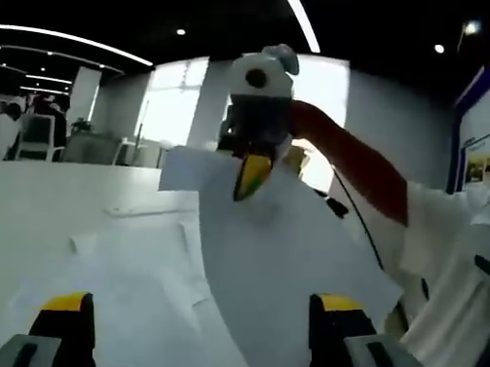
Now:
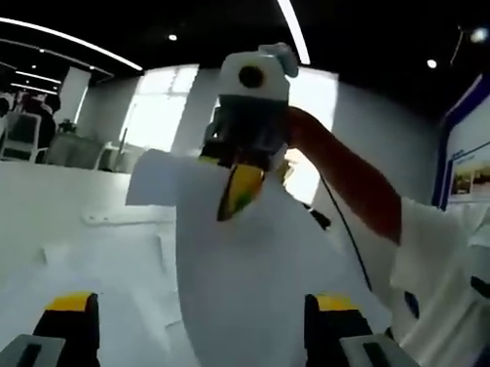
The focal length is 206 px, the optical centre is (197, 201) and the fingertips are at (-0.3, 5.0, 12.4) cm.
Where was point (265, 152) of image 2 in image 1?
[272, 143]
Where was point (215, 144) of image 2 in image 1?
[230, 138]
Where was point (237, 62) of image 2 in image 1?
[244, 65]
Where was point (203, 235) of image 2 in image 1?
[222, 216]
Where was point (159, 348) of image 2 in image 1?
[186, 325]
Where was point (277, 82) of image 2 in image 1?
[280, 81]
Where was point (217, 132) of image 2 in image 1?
[231, 128]
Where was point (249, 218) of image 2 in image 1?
[261, 200]
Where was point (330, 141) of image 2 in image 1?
[339, 129]
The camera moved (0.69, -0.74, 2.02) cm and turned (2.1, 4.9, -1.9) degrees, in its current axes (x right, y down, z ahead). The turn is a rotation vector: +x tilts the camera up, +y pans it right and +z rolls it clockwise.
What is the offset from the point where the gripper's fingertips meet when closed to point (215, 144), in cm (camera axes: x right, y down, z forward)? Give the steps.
In image 1: (230, 138)
Lens distortion: small
Without the rotation = (230, 138) rotated by (-2.1, -4.9, 1.9) degrees = (214, 148)
Shift in y = 148 - 144 = 4 px, too small to triangulate
Estimated depth: about 19.2 cm
Right of the camera = (x - centre x) * depth / focal length = (215 - 197) * 19.2 / 206 = 1.7 cm
Down from the camera = (y - centre y) * depth / focal length = (144 - 201) * 19.2 / 206 = -5.3 cm
From the fingertips = (right, down, depth) - fingertips = (1.7, -5.3, 19.2) - (-0.3, 5.0, 12.4) = (2.0, -10.3, 6.8) cm
If I closed now, would that point be between the fingertips? no
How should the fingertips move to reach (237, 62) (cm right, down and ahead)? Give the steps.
In image 1: (244, 65)
Lens distortion: too large to triangulate
Estimated depth: about 17.0 cm
Right of the camera: about 4.0 cm
Down from the camera: about -13.9 cm
From the fingertips = (right, down, depth) - fingertips = (4.0, -13.9, 17.0) - (-0.3, 5.0, 12.4) = (4.3, -18.9, 4.6) cm
If I closed now, would that point be between the fingertips? no
